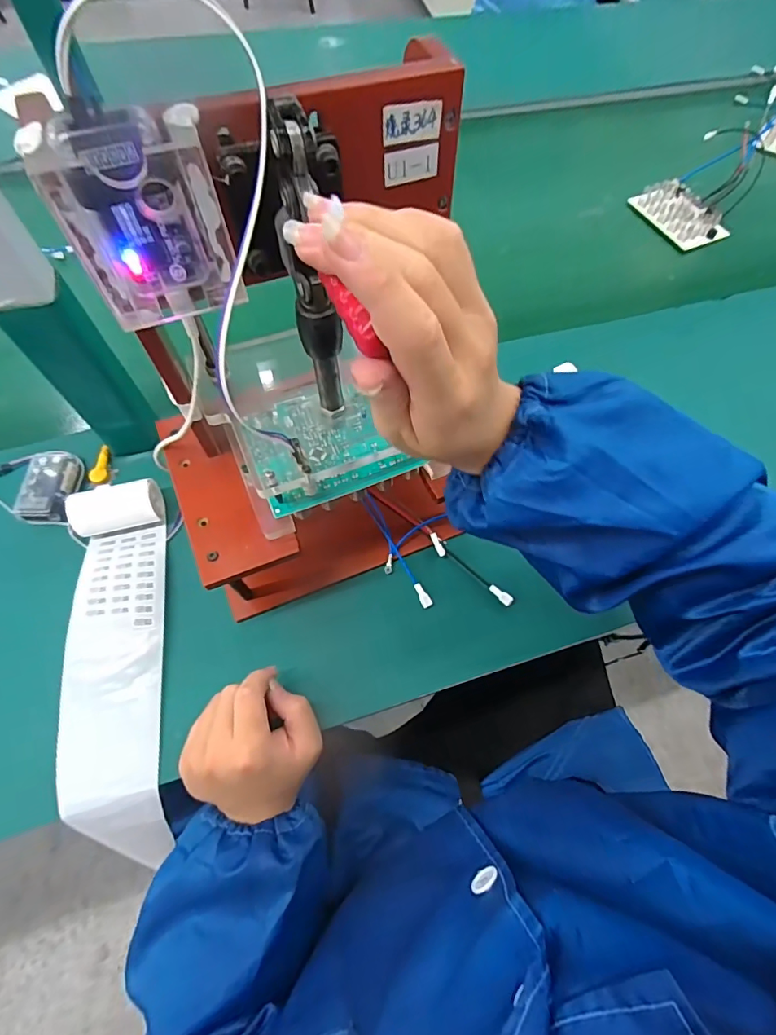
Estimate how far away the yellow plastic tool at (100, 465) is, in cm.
46.7
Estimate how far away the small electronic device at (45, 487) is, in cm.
45.1
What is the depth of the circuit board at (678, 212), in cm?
69.4
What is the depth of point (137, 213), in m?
0.205
